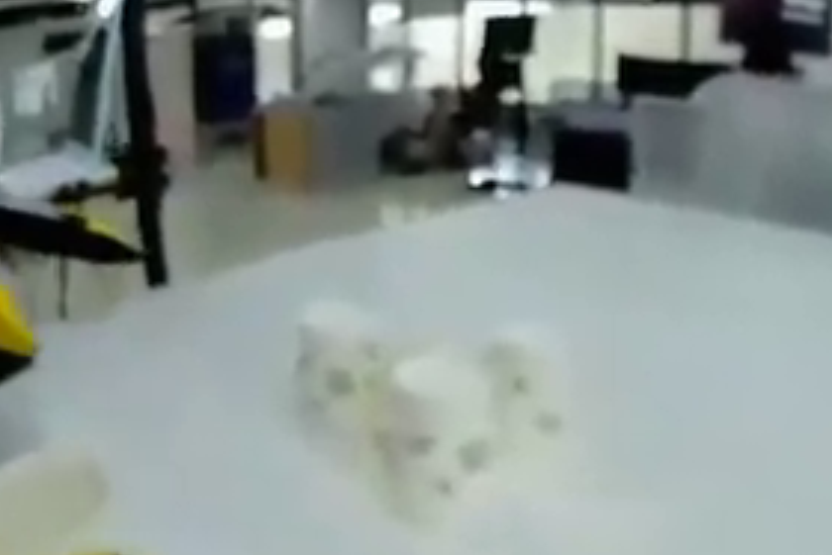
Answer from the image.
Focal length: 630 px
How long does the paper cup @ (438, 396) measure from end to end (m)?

around 0.091m

